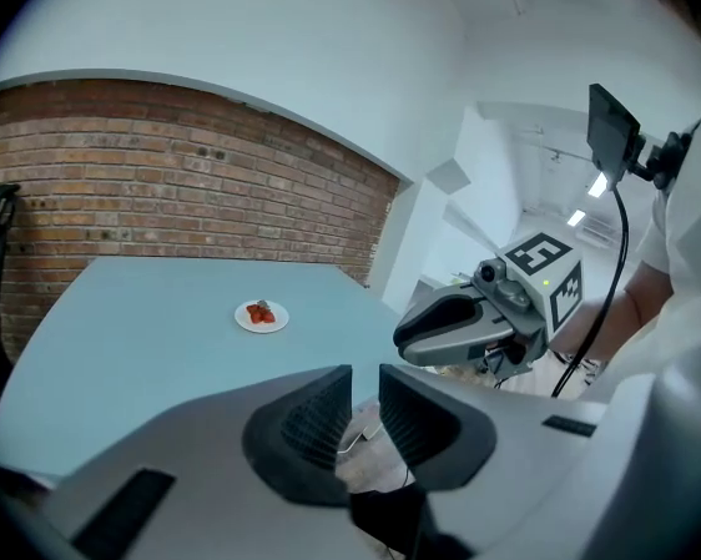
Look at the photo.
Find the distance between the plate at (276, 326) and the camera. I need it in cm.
49.7
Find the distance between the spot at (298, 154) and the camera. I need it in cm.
77.2
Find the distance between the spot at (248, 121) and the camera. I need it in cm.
58.4
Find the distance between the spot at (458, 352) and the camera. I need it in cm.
12.2
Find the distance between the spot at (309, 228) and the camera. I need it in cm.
99.1
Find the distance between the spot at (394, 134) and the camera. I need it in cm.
84.6
